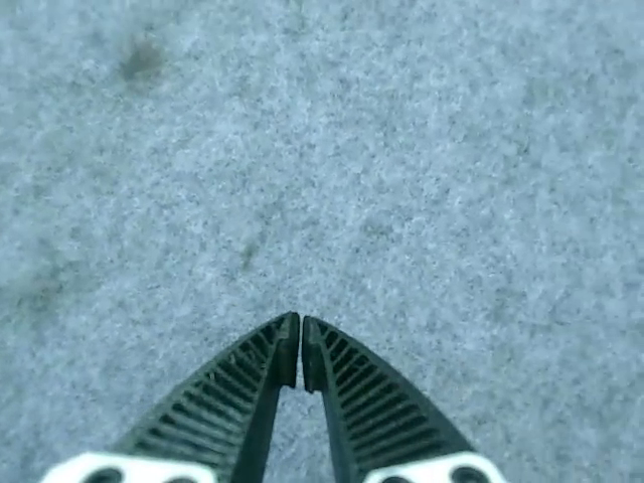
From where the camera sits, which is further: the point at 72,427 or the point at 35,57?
the point at 35,57

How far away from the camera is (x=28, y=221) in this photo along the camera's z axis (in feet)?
0.480

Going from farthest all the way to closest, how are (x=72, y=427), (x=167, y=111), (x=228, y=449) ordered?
(x=167, y=111), (x=72, y=427), (x=228, y=449)

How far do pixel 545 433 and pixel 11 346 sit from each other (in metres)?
0.166

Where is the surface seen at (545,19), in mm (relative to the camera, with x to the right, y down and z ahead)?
(84, -88, 179)

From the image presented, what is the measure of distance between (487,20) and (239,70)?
9.8cm

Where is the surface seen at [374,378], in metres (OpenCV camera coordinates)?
(0.009, 0.030, 0.100)

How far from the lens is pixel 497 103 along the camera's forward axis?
0.169 metres

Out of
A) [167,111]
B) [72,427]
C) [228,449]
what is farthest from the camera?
[167,111]

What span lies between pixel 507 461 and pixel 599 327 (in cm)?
5.4

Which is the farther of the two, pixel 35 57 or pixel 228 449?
pixel 35 57

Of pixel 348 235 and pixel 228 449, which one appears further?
pixel 348 235

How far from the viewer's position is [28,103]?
15.6cm

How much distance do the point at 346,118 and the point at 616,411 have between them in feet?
0.434

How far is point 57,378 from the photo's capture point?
0.136 meters

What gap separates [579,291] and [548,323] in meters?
0.016

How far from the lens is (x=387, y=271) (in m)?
0.151

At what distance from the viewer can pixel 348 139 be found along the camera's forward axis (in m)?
0.162

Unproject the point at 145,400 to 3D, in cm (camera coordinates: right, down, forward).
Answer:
(-5.6, 4.7, 13.6)

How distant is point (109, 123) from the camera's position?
15.7 cm

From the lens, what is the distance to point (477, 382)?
145 mm

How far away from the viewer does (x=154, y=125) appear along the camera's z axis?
15.8cm
